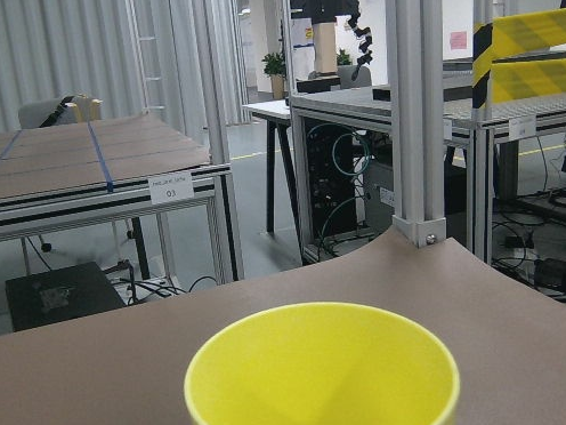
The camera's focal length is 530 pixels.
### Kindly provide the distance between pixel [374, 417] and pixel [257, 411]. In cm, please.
About 4.3cm.

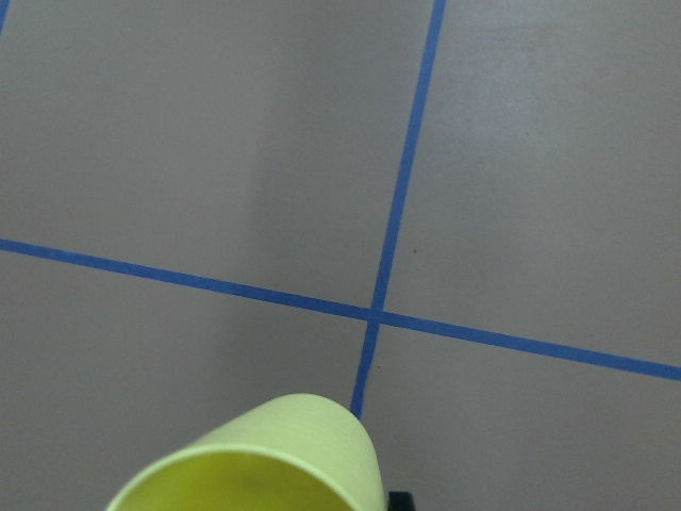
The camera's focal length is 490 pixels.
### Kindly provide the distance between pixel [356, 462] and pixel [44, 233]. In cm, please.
About 41.0cm.

